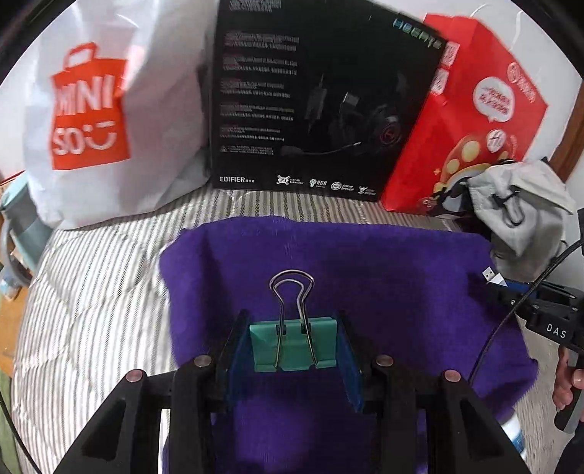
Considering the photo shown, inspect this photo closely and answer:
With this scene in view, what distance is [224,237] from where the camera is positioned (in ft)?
0.584

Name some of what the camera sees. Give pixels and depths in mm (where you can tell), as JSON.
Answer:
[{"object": "teal binder clip", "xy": [293, 348], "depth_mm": 100}, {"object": "striped bed cover", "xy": [94, 281], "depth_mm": 162}, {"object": "red paper gift bag", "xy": [476, 113]}, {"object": "black Edifier headset box", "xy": [319, 94], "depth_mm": 186}, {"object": "grey drawstring bag", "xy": [526, 205]}, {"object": "white MINISO shopping bag", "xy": [86, 117]}]

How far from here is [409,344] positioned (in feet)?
0.554

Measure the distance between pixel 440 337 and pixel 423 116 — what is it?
0.738ft

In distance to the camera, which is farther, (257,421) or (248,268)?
(248,268)

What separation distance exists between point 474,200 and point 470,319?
144mm

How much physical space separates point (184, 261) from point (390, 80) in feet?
0.783

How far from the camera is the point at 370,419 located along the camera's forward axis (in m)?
0.125

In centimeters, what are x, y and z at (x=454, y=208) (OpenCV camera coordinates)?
(23.0, -4.6, 27.5)

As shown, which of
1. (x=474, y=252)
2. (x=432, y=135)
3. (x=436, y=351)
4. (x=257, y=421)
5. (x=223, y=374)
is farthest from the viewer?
(x=474, y=252)

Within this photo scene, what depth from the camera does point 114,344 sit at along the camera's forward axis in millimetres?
134

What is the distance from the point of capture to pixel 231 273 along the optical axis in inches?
6.98

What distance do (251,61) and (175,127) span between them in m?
0.086

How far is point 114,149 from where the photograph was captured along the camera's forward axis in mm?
132

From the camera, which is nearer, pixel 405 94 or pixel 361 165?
pixel 405 94

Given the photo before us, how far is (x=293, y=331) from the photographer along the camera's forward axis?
0.101 meters

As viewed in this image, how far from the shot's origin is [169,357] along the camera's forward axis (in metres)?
0.140

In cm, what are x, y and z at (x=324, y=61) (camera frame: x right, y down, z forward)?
(2.8, -15.4, 16.1)
